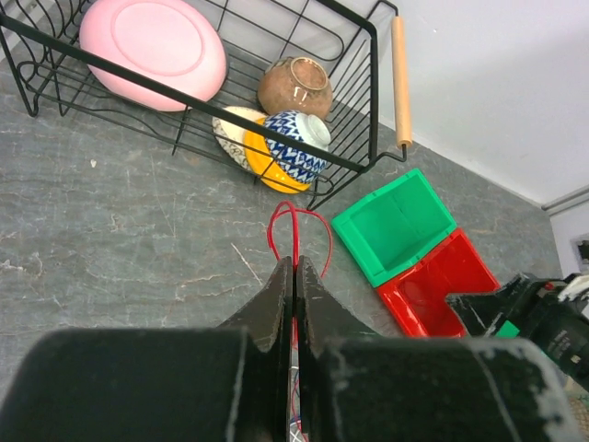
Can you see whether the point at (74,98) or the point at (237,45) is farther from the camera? I'd go with the point at (237,45).
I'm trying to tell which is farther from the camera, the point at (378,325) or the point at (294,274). The more distant is the point at (378,325).
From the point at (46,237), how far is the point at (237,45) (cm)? Close to 44.6 cm.
